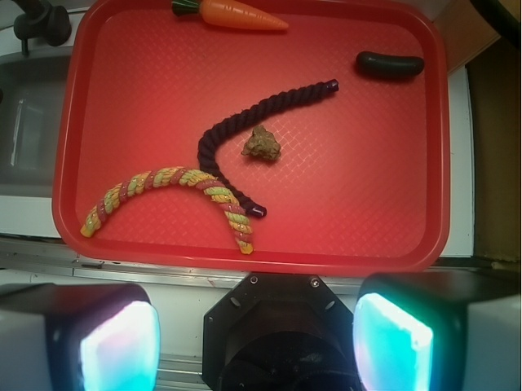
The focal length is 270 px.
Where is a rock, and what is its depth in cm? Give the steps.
Location: (262, 144)
Edges: (248, 138), (281, 149)
Size in pixels = √((281 - 248)² + (149 - 138)²) = 35 px
Real size ≈ 3.3 cm
Depth = focal length · real size / size in pixels = 270 · 3.3 / 35 = 25.5 cm
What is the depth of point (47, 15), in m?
0.278
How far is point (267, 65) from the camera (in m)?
0.288
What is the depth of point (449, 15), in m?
0.250
